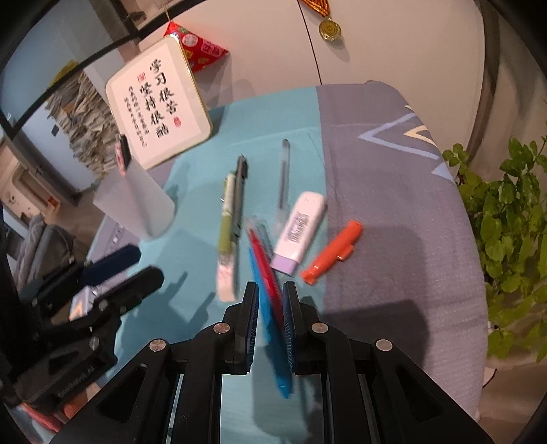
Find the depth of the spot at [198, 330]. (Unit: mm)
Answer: 170
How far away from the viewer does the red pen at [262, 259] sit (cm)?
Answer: 17.8
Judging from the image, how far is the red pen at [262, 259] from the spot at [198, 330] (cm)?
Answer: 8.9
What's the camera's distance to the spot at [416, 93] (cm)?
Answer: 40.4
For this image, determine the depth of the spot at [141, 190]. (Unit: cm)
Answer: 20.7
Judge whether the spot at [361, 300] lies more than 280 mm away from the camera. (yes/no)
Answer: No.
